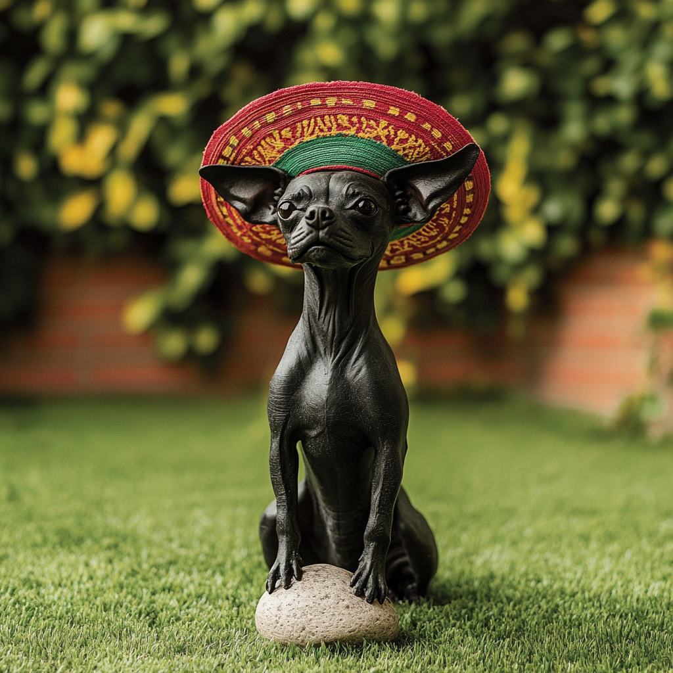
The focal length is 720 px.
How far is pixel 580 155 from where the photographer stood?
395 centimetres

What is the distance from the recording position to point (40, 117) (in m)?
4.15

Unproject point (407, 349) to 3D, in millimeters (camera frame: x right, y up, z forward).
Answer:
(452, -82, 4637)

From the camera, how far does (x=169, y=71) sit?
4.16 metres

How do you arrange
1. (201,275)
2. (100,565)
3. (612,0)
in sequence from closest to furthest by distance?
1. (100,565)
2. (612,0)
3. (201,275)

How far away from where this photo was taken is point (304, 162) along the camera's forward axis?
162cm

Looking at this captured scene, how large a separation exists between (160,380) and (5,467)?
1797 millimetres

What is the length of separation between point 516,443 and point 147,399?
231 centimetres

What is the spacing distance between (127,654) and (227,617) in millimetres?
265

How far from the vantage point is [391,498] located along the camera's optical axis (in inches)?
63.1

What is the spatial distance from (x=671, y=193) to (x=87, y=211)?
10.6ft

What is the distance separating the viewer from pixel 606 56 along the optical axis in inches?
146

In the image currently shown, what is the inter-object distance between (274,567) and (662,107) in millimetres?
3255

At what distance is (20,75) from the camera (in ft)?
14.1

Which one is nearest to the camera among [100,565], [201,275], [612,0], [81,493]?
[100,565]

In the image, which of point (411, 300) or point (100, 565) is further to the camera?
point (411, 300)

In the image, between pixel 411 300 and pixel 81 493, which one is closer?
pixel 81 493

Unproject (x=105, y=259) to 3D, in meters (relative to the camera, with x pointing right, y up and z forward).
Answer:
(-1.50, 0.50, 4.70)

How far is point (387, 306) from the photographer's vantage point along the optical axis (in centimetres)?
400

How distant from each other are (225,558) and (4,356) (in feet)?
10.6

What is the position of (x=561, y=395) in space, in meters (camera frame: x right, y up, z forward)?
(1.37, -0.36, 4.39)

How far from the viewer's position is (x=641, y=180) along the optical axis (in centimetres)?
387
